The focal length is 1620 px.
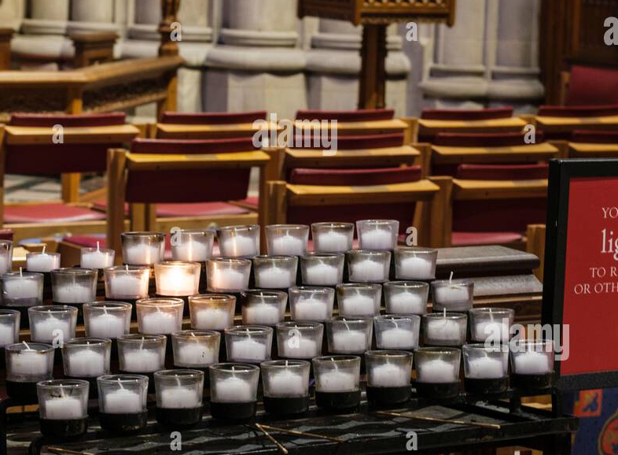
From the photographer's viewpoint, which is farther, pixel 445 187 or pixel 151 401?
pixel 445 187

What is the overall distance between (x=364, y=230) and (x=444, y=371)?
584 mm

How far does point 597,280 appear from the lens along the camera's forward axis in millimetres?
2869

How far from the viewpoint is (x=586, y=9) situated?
40.8 feet

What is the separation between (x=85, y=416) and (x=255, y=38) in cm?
936

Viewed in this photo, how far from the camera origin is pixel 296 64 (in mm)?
11817

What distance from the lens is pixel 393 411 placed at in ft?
9.43

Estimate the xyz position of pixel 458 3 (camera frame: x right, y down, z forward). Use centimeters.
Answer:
(114, -170, 1227)

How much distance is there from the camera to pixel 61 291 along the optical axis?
297cm

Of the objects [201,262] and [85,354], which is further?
[201,262]

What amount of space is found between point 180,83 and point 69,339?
30.3 ft

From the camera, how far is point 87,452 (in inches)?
102

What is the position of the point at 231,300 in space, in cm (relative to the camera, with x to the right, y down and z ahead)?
(-14, 13, 295)

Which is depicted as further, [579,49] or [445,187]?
[579,49]

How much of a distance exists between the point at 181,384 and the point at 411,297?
60 centimetres

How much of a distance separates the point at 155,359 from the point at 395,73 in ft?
31.1

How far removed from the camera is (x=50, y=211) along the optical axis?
24.7 feet

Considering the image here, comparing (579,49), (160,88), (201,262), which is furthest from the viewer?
(579,49)

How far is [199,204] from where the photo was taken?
7.78 m

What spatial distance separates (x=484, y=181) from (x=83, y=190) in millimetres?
4581

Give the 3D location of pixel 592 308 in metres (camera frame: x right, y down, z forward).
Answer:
(0.50, 0.14, 2.86)

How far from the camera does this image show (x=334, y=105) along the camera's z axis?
11822mm

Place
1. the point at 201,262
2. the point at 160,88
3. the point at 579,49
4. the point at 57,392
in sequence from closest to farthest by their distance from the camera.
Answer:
the point at 57,392
the point at 201,262
the point at 160,88
the point at 579,49
